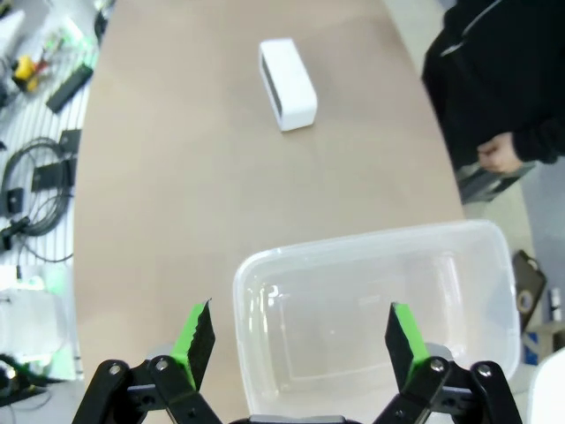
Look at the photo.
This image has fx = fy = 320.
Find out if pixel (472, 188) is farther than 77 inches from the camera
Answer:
No.
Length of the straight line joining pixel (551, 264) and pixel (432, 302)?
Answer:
Around 64.4 inches.
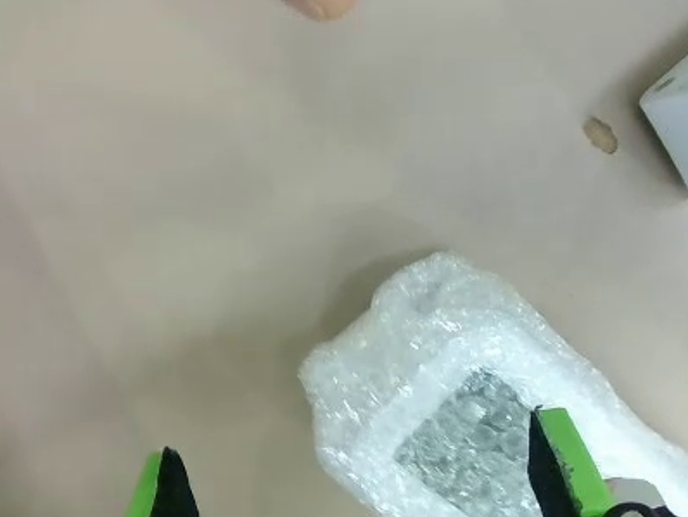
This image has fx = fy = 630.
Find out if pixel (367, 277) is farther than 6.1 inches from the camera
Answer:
Yes.
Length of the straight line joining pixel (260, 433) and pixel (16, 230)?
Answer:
Around 5.0 inches.
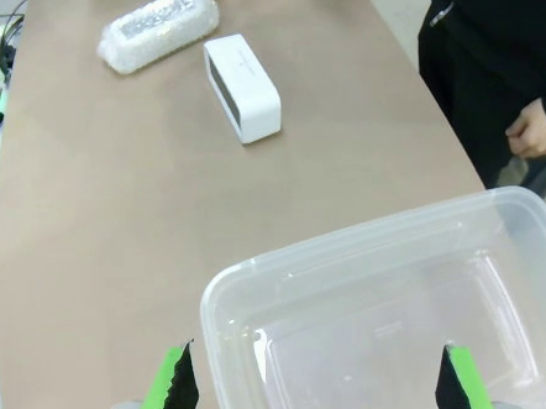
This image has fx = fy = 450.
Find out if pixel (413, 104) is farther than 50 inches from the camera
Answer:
No.
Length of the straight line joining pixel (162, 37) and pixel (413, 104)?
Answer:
Around 13.8 inches.
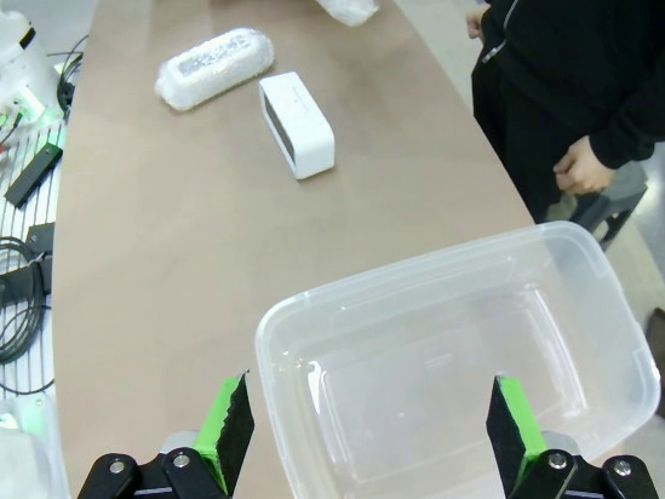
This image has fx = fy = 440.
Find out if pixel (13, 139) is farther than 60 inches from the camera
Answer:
No.
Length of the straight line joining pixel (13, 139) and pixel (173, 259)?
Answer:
Around 26.3 inches.
